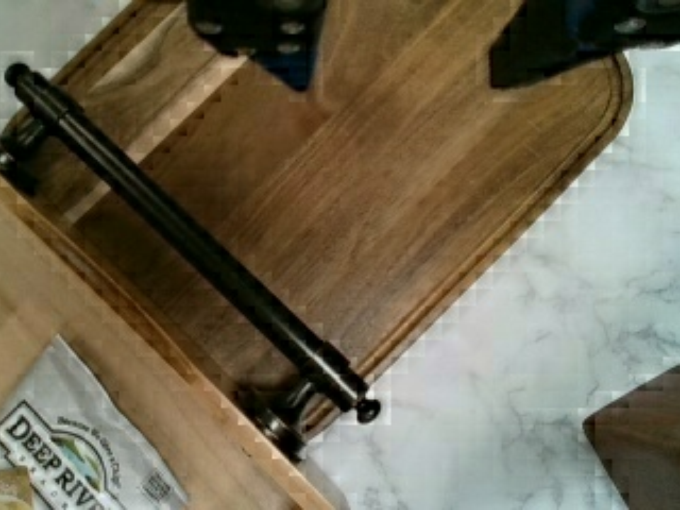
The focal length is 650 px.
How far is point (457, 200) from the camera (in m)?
0.451
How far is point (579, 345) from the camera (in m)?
0.447
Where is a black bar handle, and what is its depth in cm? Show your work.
Pixel: (321, 364)
Endpoints: (11, 66), (374, 415)
Apparent span = sqrt((374 - 11)^2 + (415 - 66)^2) = 504 px
Physical span ≈ 30.0 cm
Depth = focal length * physical span / apparent span = 650 * 30.0 / 504 = 38.7 cm
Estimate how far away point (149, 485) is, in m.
0.394
